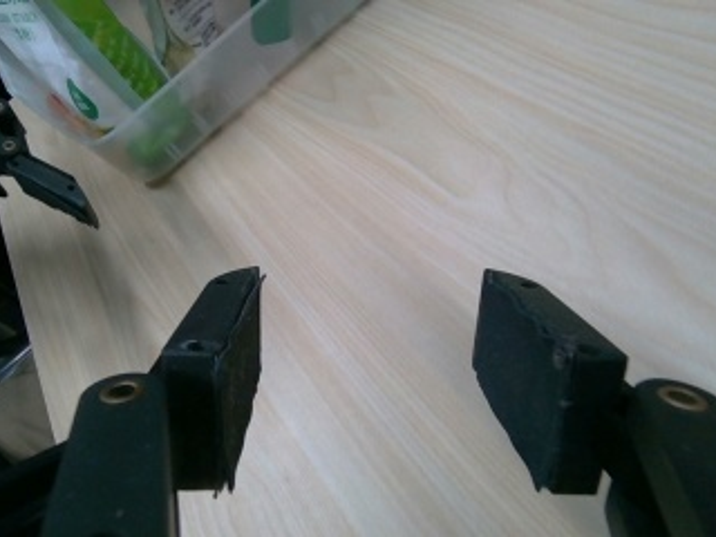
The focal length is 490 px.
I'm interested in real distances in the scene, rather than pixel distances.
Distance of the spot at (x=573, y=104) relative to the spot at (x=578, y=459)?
Roughly 0.197 metres.

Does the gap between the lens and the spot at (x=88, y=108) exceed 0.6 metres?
no

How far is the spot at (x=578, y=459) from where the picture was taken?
Looks like 0.077 metres.

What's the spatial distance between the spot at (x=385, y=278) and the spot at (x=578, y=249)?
It's about 0.078 metres.

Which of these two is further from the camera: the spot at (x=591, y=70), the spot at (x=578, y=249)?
The spot at (x=591, y=70), it's more distant.

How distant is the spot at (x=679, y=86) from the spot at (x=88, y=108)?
0.297 metres or so.

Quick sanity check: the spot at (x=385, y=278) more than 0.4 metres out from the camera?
no

